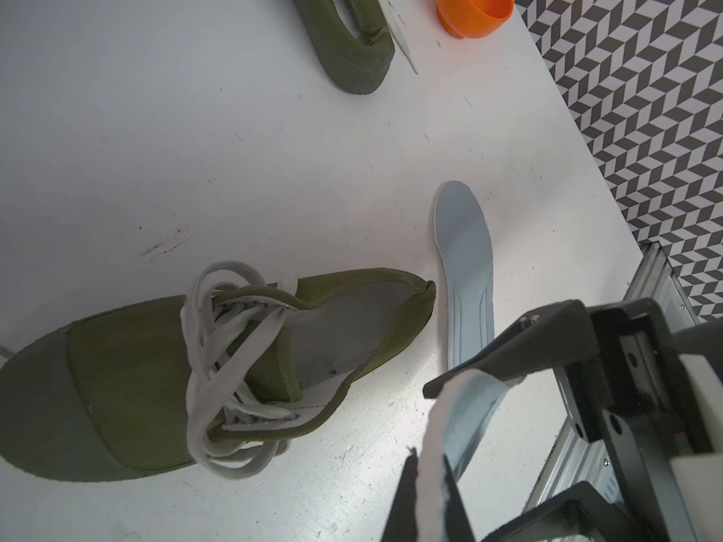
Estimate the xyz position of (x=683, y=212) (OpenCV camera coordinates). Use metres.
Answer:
(0.586, -0.102, 0.485)

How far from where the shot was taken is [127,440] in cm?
17.0

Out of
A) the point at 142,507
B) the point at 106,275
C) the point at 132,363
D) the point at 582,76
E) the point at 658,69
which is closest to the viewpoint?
the point at 132,363

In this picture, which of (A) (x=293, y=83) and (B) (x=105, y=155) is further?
(A) (x=293, y=83)

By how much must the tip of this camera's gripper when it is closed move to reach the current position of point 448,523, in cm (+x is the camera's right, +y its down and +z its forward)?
(0.6, -0.4, -3.3)

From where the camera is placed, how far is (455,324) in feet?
1.013

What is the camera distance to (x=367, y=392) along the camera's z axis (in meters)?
0.266

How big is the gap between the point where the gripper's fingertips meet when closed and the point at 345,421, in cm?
17.5

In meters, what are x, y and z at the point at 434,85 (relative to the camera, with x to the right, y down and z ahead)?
(0.097, -0.225, 0.392)

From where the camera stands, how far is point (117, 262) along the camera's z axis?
0.773 feet

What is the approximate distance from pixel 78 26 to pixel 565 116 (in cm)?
62.8

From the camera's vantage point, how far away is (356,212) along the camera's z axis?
314mm

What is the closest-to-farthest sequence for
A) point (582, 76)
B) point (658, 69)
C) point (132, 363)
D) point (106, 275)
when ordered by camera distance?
point (132, 363) < point (106, 275) < point (658, 69) < point (582, 76)

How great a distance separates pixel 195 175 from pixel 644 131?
0.667 meters

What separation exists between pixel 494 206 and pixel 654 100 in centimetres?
34.9

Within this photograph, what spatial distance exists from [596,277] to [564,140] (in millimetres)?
227

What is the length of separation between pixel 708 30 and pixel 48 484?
2.597 feet

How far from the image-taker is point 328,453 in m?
0.245

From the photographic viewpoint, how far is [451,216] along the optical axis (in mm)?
340

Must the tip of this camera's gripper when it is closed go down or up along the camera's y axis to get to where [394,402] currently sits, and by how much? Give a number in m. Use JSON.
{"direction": "down", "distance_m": 0.060}

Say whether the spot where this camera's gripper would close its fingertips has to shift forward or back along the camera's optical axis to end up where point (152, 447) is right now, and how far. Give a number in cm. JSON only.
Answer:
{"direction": "forward", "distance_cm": 8.2}

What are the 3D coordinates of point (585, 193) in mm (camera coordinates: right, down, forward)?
(388, -125, 484)

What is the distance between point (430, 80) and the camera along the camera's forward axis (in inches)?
15.39

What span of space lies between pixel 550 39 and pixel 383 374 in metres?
0.604

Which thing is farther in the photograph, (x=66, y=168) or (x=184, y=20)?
(x=184, y=20)

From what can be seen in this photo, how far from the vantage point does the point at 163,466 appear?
0.590ft
